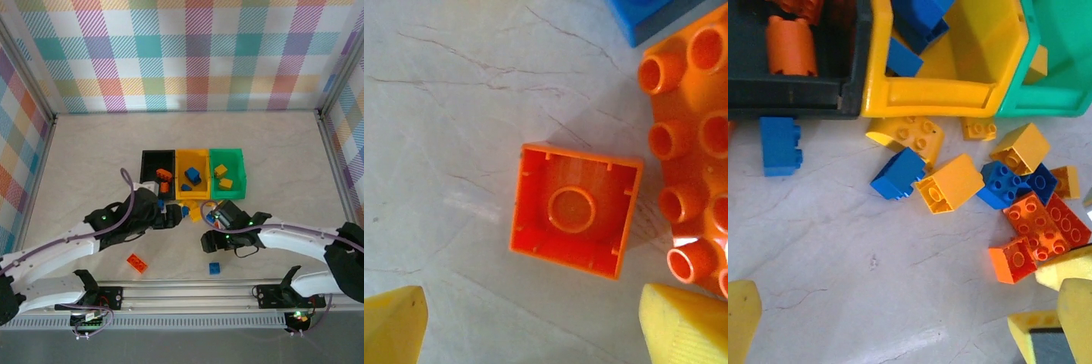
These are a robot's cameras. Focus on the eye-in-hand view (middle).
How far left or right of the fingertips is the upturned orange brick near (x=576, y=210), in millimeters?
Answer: Right 12 millimeters.
